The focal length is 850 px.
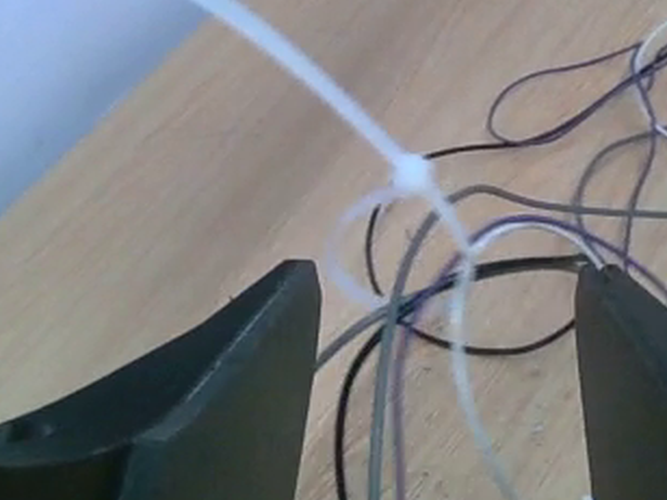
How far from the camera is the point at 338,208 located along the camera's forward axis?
44.7 centimetres

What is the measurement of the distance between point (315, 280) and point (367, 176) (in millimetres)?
312

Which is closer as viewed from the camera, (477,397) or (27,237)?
(477,397)

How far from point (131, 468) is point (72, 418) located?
0.057 feet

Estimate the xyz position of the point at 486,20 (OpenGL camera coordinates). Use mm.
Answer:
(93, 140, -502)

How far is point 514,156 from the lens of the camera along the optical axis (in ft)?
1.347

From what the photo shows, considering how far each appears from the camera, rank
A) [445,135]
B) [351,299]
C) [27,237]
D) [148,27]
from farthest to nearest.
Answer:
[148,27] → [27,237] → [445,135] → [351,299]

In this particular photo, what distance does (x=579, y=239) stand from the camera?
358 millimetres

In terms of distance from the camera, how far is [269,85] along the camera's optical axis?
0.564 meters

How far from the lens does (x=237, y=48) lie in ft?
2.029

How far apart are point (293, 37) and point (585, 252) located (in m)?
0.314

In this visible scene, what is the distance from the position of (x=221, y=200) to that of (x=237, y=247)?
0.154 ft

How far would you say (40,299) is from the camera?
0.516 metres

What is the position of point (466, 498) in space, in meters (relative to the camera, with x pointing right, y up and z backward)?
(0.048, -0.089, -0.305)

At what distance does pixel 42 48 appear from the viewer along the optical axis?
639 millimetres

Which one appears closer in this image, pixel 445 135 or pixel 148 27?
pixel 445 135

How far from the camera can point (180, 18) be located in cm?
71.0
